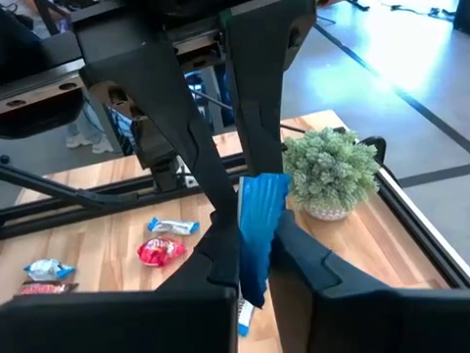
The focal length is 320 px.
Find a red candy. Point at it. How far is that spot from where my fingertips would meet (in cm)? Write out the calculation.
Where the fingertips would meet: at (262, 229), depth ≈ 10.9 cm
Red candy: at (160, 250), depth ≈ 51.1 cm
Forward = object depth - fingertip depth = 51.1 - 10.9 = 40.2 cm
Right of the fingertips ≈ -12.5 cm
Down from the fingertips ≈ 10.3 cm
Distance = sqrt(forward^2 + right^2 + down^2) = sqrt(40.2^2 + (-12.5)^2 + 10.3^2) = 43.3 cm
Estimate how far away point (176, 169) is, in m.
0.615
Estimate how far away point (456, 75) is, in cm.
240.4
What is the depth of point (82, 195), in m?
0.591
